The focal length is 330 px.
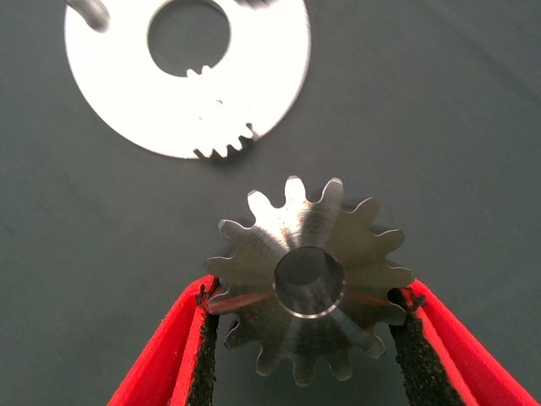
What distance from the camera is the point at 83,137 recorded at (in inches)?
7.38

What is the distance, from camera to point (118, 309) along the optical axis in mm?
188

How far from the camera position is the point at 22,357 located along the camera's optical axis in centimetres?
17.9

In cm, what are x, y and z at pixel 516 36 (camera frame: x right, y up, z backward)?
(14.3, 9.6, -19.1)

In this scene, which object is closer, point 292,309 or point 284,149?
point 292,309

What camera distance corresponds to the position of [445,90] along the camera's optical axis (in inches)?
7.57

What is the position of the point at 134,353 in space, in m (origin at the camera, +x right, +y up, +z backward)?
(-0.082, -0.090, -0.187)

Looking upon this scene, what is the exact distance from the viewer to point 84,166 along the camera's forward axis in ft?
0.62

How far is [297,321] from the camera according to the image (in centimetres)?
7.5

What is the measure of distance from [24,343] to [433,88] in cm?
27.6

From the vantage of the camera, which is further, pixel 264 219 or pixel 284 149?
pixel 284 149

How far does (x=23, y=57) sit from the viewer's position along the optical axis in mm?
187

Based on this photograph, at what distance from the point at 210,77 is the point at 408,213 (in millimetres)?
141

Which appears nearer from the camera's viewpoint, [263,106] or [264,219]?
[264,219]

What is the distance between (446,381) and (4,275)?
0.22 m

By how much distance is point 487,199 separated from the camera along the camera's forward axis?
0.639 ft

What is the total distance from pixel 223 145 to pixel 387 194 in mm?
100
